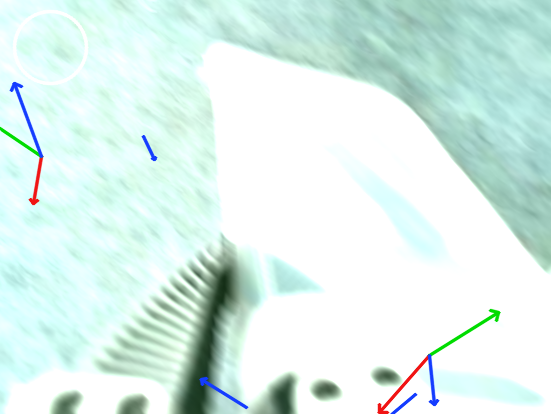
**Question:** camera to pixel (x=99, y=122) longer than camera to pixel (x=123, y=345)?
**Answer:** Yes

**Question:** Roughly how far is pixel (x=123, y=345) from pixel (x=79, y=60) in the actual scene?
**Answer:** distance from pixel (x=123, y=345) to pixel (x=79, y=60) is roughly 24.6 cm

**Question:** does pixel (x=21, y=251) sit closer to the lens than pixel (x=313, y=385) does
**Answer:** No

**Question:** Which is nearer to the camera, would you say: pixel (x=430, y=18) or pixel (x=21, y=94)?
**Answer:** Of the two, pixel (x=430, y=18) and pixel (x=21, y=94), the one nearest the camera is pixel (x=21, y=94).

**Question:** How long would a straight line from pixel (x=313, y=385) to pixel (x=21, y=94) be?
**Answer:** Going straight from pixel (x=313, y=385) to pixel (x=21, y=94) covers 27.8 cm.

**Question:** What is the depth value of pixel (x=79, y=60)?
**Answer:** Pixel (x=79, y=60) sits 26.6 cm from the camera.

